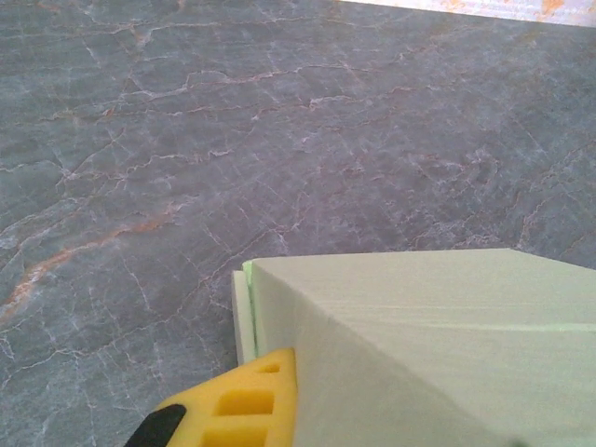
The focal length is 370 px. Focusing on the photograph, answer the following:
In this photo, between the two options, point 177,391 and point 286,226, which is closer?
point 177,391

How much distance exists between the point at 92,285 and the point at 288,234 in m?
0.10

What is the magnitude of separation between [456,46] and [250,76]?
242 millimetres

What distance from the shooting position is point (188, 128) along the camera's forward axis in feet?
0.79

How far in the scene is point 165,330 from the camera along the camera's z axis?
0.568 ft

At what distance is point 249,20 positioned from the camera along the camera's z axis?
32.2 centimetres

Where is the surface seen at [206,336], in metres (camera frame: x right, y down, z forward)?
(-0.042, 0.054, 0.176)

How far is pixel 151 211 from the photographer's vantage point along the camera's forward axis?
0.668 feet

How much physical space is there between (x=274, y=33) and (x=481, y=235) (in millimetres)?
239

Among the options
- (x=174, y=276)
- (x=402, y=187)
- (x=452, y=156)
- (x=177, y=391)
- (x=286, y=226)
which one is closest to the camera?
(x=177, y=391)

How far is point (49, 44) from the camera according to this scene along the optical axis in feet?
0.83

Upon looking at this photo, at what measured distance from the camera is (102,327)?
16.8 cm

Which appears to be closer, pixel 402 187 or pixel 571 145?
pixel 402 187

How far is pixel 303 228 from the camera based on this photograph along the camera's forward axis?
0.22m

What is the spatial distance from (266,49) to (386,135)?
0.12 metres

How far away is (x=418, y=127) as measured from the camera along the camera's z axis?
29.7cm

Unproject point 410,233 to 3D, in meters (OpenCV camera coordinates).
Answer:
(0.076, 0.006, 0.237)

